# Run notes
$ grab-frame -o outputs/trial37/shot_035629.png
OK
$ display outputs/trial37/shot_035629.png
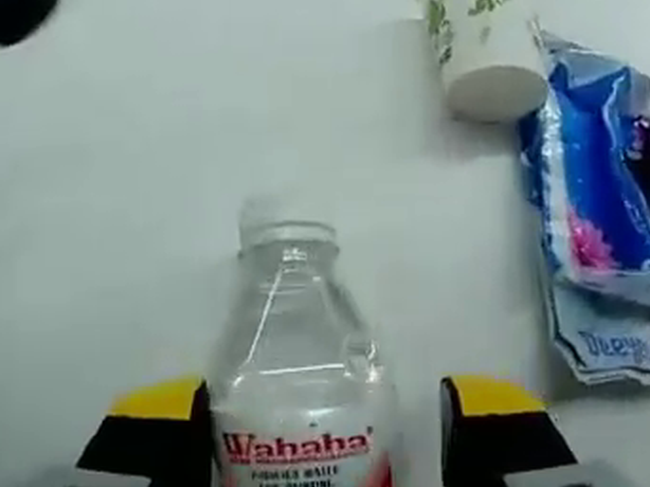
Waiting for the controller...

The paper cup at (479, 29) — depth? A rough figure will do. 0.15 metres
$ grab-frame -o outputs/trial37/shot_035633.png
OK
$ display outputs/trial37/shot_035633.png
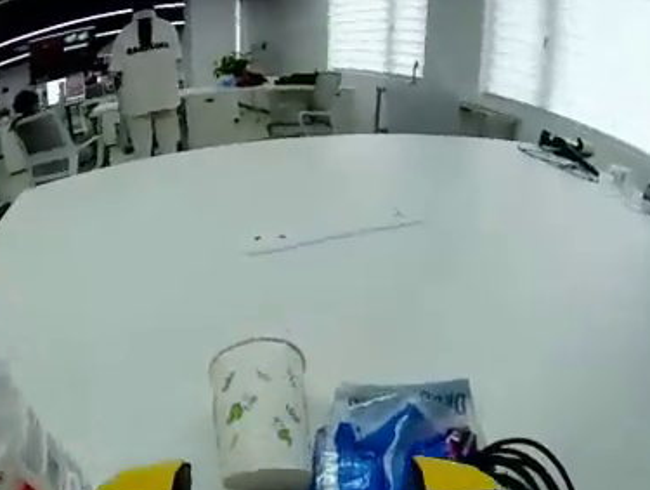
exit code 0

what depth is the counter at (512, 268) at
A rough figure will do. 0.46 metres
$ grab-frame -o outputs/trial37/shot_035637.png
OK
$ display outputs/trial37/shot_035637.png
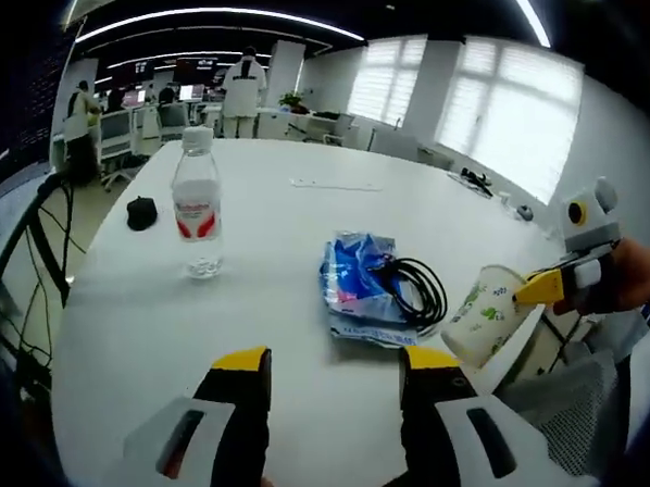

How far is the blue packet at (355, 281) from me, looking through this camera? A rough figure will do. 0.28 metres
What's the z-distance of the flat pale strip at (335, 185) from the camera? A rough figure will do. 0.63 metres
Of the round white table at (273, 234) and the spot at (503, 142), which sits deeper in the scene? the spot at (503, 142)
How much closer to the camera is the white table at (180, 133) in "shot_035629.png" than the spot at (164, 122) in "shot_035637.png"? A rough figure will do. 1.64 metres
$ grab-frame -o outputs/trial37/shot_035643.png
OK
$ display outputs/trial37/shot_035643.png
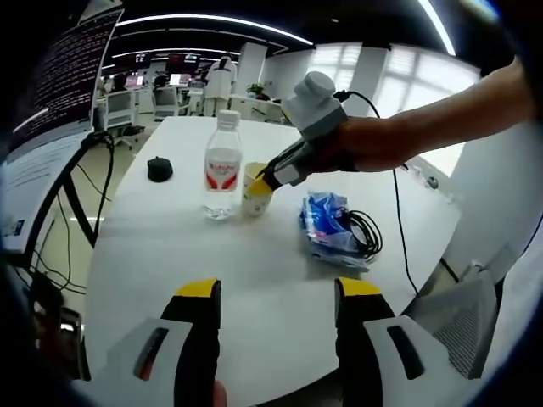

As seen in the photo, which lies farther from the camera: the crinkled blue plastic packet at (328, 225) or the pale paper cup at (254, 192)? the crinkled blue plastic packet
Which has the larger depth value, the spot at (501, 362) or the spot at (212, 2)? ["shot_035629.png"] the spot at (212, 2)
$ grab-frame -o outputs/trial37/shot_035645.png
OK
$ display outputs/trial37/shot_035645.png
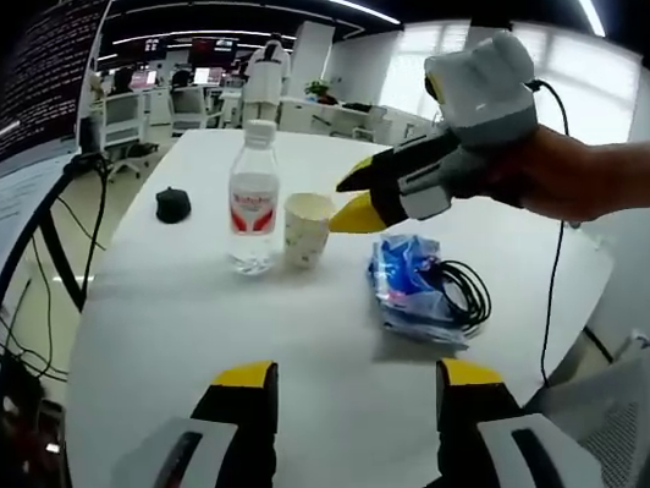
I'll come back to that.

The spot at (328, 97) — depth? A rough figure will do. 3.41 metres
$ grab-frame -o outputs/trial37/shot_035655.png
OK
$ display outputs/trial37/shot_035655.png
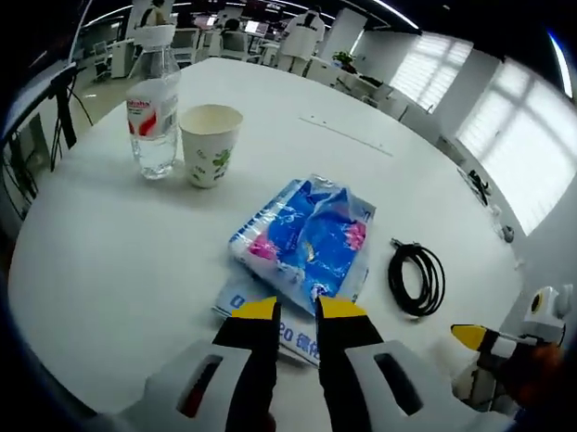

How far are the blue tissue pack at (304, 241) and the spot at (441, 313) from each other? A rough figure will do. 0.26 metres
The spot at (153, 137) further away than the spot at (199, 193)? no
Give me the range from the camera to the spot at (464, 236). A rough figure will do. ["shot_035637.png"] 0.56 metres
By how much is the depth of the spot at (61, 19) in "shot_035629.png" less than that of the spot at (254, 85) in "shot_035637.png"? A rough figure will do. 1.95 metres
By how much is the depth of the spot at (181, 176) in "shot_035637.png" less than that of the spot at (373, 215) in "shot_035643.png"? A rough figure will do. 0.26 metres
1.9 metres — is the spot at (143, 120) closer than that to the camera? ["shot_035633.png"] no
